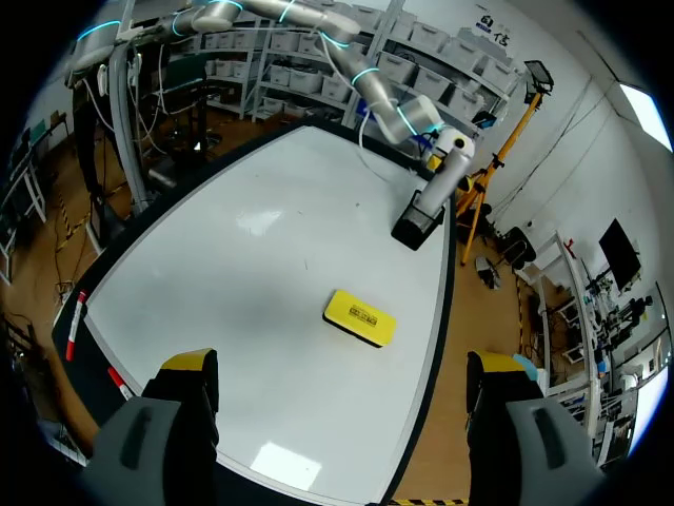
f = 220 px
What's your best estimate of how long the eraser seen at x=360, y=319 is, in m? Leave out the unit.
0.111

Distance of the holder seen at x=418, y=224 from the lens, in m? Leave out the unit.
0.443

